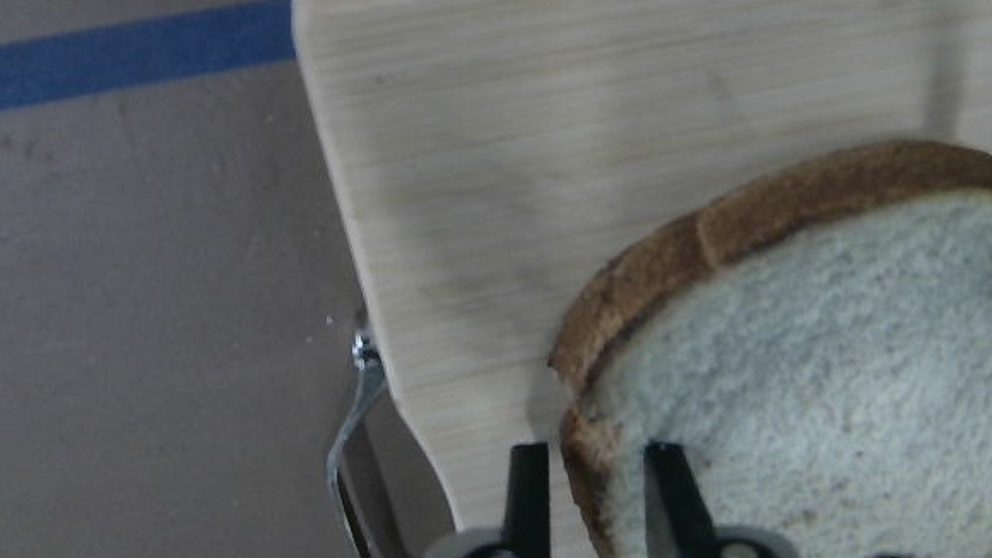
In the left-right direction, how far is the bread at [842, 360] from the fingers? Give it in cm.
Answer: 4.4 centimeters to the right.
